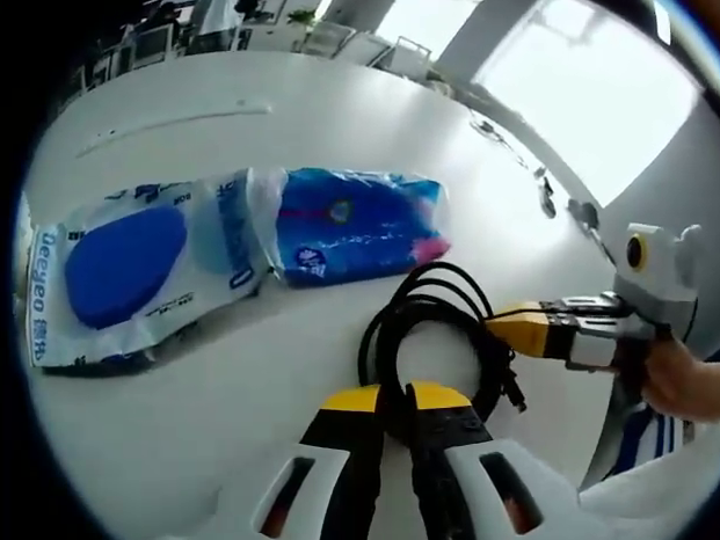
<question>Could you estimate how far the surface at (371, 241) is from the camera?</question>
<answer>I'd say 6.8 in.</answer>
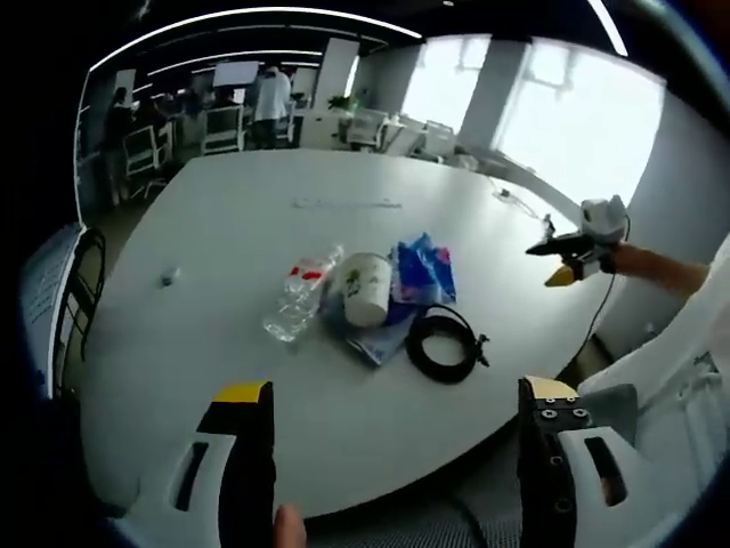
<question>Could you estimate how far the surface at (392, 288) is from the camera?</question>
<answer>I'd say 14.7 in.</answer>
